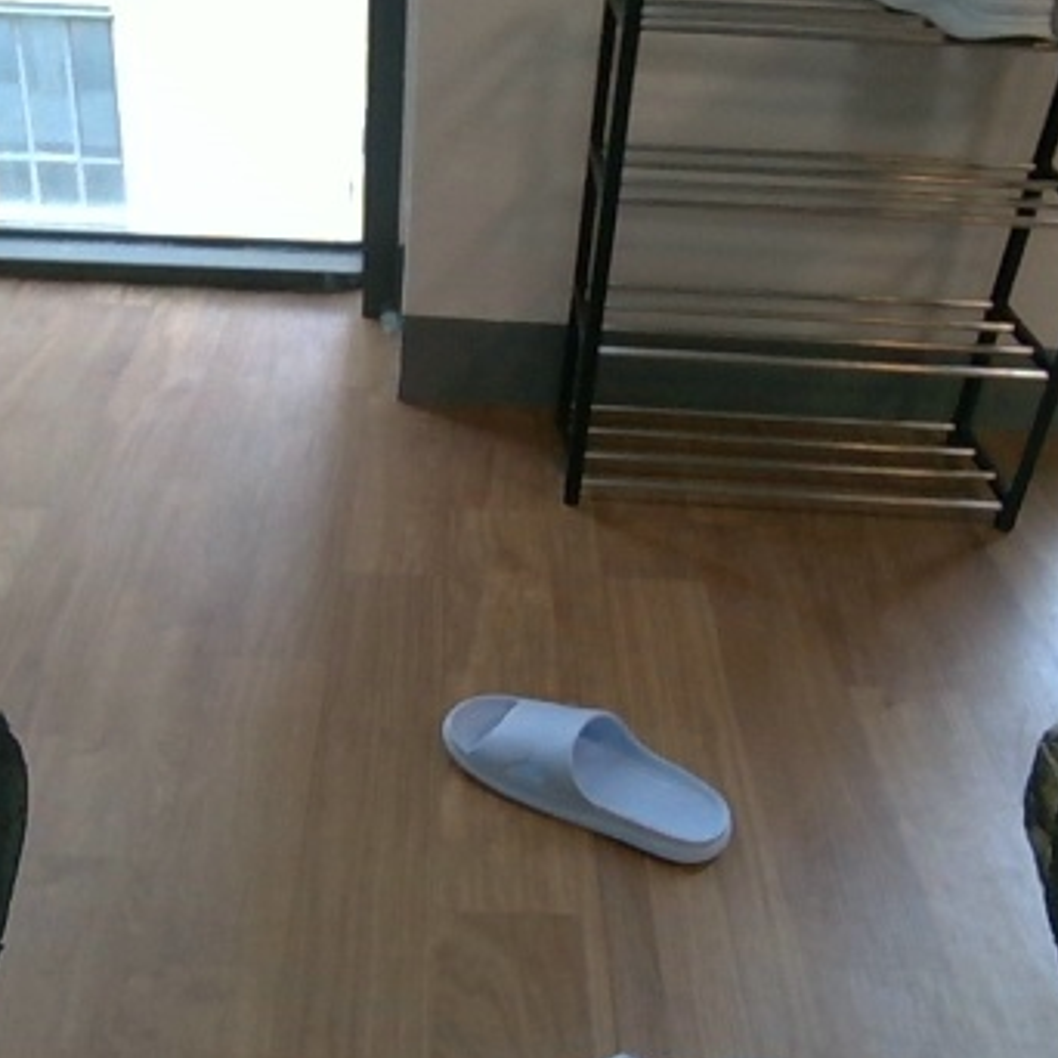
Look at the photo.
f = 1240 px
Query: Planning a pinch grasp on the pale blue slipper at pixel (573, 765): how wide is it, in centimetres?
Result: 7.5 centimetres
